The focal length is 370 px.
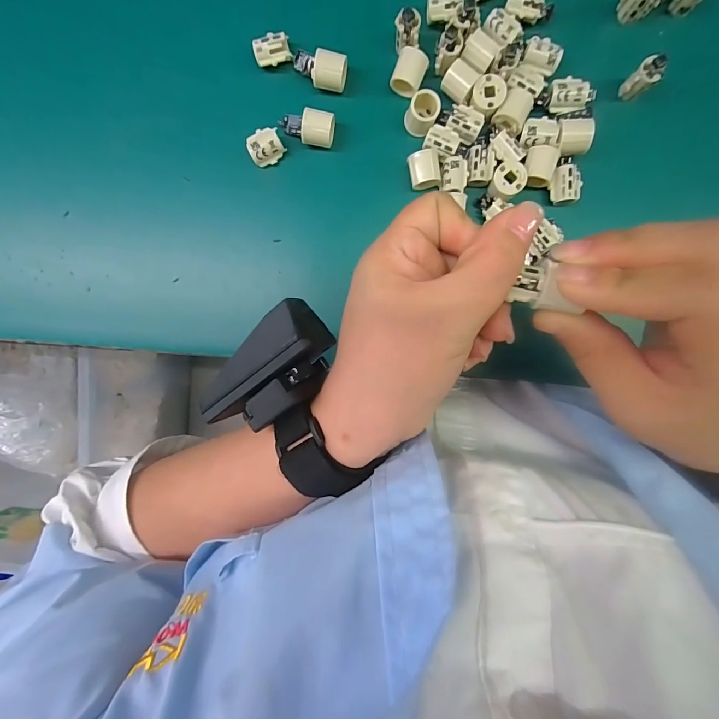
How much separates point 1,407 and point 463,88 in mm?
897

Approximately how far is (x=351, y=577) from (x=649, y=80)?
31.1cm

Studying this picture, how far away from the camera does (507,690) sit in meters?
0.124

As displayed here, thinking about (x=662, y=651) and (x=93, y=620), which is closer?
(x=662, y=651)

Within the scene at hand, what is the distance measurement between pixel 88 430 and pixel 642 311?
77.6 cm

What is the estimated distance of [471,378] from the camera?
0.982 ft

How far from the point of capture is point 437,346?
144 mm

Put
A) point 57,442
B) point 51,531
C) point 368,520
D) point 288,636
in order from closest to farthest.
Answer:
point 288,636
point 368,520
point 51,531
point 57,442

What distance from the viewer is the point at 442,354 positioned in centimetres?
14.5

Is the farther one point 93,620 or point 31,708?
point 93,620

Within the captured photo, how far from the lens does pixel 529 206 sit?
0.140 meters

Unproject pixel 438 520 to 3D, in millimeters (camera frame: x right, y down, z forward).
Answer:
(31, 62, 143)

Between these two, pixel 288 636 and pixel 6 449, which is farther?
pixel 6 449

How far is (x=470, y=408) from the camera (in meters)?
0.267

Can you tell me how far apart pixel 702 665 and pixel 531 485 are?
74mm

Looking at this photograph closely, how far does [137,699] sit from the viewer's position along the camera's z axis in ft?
0.423

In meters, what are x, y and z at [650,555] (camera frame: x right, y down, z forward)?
(0.112, 0.076, 0.142)

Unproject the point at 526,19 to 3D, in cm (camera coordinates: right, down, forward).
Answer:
(10.4, -21.1, 22.9)

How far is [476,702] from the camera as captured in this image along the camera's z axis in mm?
119

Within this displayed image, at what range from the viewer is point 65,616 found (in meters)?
0.159

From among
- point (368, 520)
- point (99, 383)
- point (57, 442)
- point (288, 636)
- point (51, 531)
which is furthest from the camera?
point (57, 442)

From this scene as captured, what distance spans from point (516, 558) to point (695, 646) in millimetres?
58

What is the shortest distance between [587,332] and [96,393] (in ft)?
2.458
